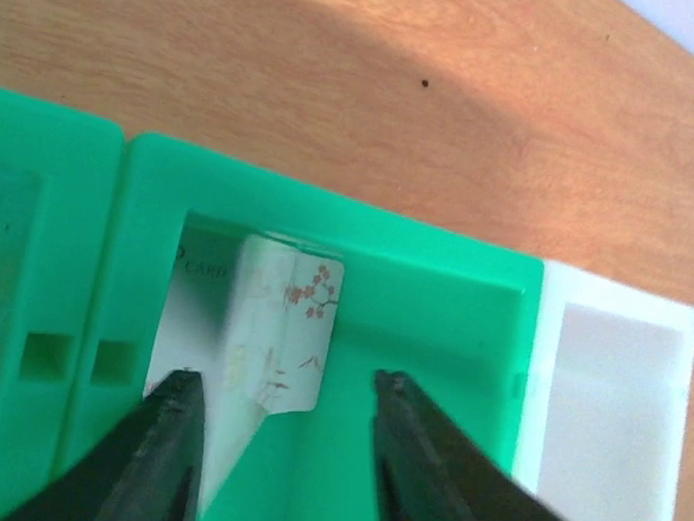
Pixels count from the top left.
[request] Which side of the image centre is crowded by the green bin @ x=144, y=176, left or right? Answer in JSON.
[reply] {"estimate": "left"}
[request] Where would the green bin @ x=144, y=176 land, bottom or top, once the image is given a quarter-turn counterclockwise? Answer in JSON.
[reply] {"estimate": "bottom"}
